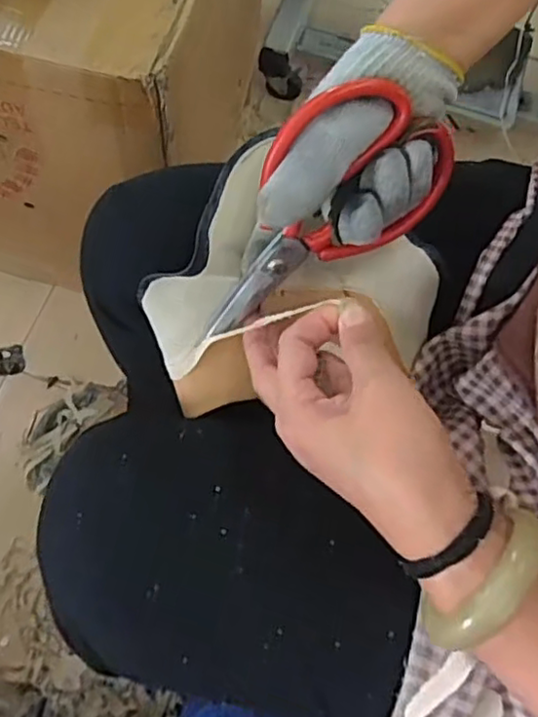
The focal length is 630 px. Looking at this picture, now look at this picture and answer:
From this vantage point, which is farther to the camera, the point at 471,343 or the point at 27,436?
the point at 27,436

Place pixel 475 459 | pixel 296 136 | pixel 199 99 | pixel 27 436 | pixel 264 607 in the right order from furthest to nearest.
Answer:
pixel 199 99, pixel 27 436, pixel 475 459, pixel 264 607, pixel 296 136

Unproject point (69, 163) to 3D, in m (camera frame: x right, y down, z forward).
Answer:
(-0.214, -0.208, 0.630)

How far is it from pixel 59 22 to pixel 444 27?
13.54 inches

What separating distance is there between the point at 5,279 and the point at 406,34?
2.987 feet

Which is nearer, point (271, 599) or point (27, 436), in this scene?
point (271, 599)

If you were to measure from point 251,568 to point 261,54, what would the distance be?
3.232 ft

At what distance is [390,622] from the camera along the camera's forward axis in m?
0.35

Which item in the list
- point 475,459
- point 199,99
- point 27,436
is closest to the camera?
point 475,459

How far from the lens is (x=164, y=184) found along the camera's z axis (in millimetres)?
417

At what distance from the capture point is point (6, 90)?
0.52m

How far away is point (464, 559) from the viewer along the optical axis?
0.29 metres

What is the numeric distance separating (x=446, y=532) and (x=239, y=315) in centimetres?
15.8

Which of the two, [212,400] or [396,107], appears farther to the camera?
[212,400]

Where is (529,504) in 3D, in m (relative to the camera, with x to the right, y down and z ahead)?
(0.135, 0.068, 0.380)

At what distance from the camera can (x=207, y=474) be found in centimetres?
35.6

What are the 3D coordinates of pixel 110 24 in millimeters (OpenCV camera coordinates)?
(-140, -293, 492)

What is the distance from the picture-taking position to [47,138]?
0.59m

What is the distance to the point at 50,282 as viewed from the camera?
1056 mm

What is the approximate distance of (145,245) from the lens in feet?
1.30

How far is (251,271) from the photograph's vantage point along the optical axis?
0.37 m

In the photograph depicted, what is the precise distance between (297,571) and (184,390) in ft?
0.39

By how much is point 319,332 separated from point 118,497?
13.2 centimetres
